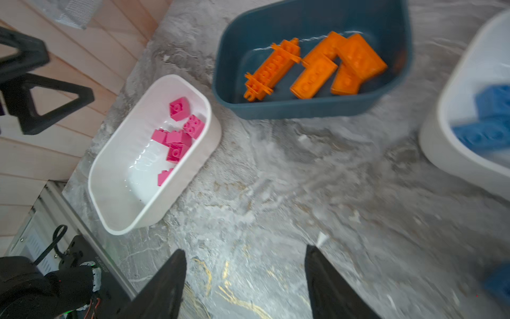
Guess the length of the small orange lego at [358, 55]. around 2.6 inches
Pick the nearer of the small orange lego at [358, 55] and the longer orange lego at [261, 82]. the small orange lego
